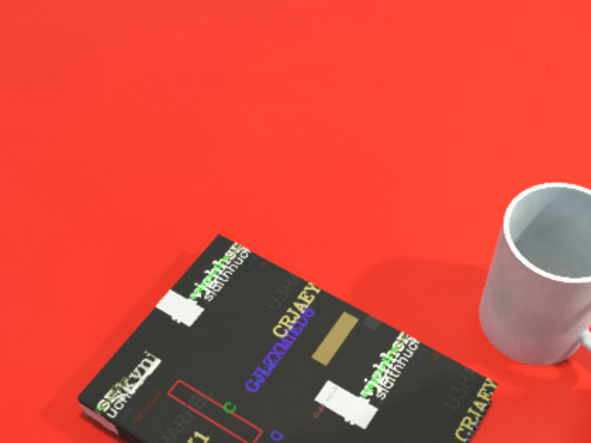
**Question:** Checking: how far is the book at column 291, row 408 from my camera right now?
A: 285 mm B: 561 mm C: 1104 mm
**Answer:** B

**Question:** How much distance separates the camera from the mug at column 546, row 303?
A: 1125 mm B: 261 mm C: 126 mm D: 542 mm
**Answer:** D

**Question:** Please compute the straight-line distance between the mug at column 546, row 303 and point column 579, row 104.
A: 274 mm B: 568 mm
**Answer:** A

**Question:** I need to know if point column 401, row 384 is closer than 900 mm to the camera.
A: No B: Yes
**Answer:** B

